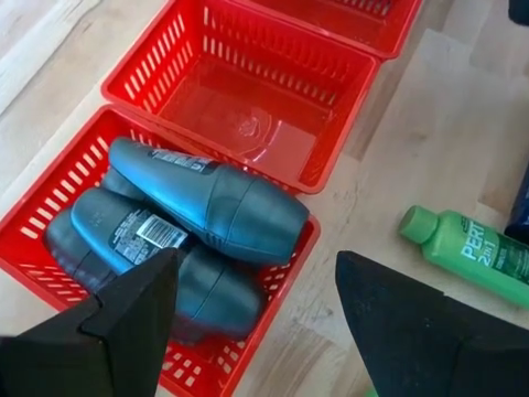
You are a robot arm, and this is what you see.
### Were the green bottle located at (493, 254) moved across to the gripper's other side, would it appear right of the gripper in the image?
no

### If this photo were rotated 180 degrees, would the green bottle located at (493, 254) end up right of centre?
no

